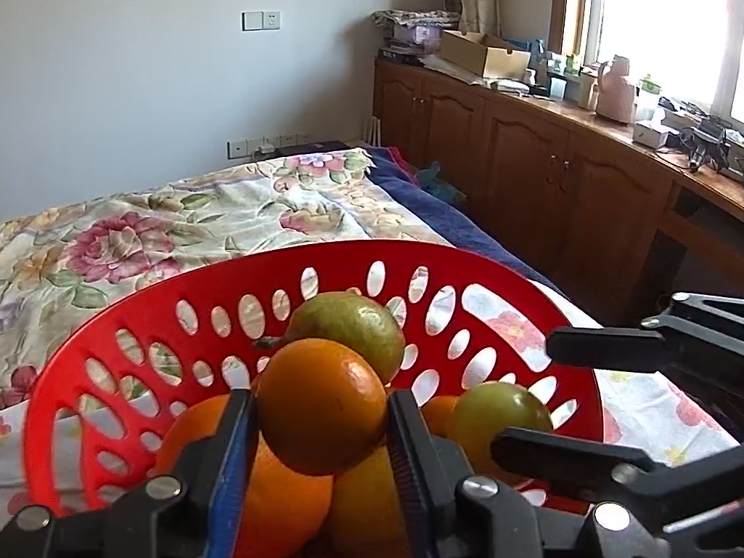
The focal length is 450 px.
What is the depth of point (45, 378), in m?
0.158
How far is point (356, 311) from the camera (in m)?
0.226
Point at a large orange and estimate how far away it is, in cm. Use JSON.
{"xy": [322, 414], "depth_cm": 10.6}
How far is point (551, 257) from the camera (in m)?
1.406
